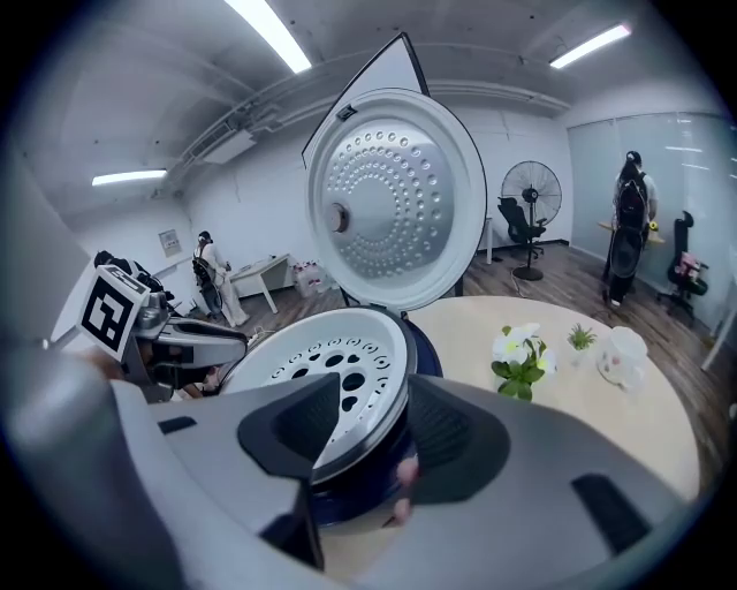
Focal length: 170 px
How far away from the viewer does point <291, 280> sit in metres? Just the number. 3.26
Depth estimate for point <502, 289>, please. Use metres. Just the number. 1.78
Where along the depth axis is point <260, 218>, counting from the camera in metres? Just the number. 2.76
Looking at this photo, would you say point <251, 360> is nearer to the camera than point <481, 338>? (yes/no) Yes
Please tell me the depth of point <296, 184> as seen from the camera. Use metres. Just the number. 2.51
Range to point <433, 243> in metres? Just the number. 0.17
